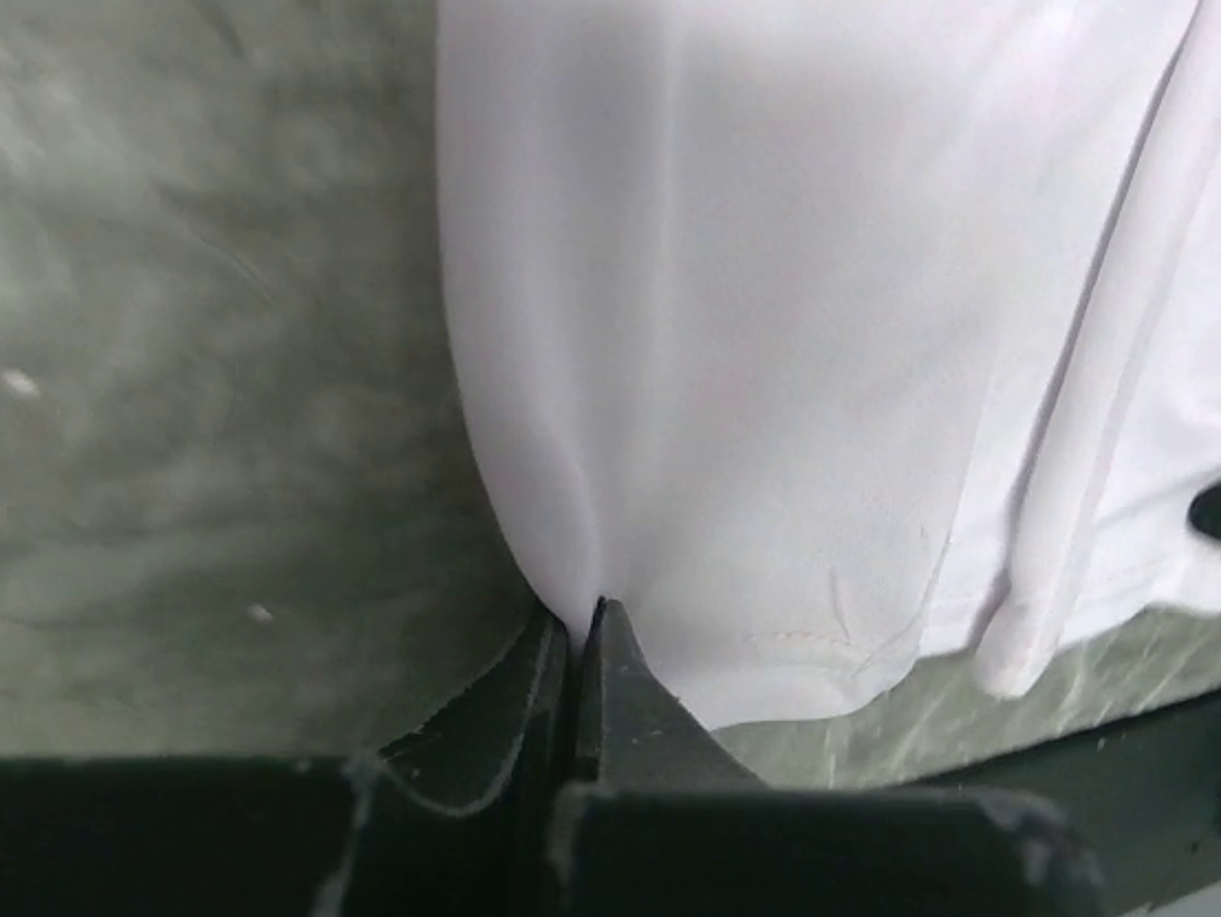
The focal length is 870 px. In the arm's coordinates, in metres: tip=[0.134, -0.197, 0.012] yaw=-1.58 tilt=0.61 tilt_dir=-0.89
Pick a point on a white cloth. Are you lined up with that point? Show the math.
White cloth: pixel (871, 314)
Going straight down, the gripper lands at: (577, 604)
Offset right in the image: about 0.056 m
Offset up in the image: about 0.046 m
Image right, in the arm's axes = (cos(yaw), sin(yaw)) = (cos(-1.58), sin(-1.58)) = (-0.009, -1.000)
Image up, in the arm's axes = (-sin(yaw), cos(yaw)) = (1.000, -0.009)
Move = offset right * image right + offset up * image up = 0.056 * (-0.009, -1.000) + 0.046 * (1.000, -0.009) = (0.045, -0.056) m
Target = tip + move = (0.134, -0.197) + (0.045, -0.056) = (0.179, -0.253) m
Length of the move = sqrt(0.045^2 + (-0.056)^2) = 0.072 m
Lined up (within 0.02 m)? 0.072 >= 0.02, so no
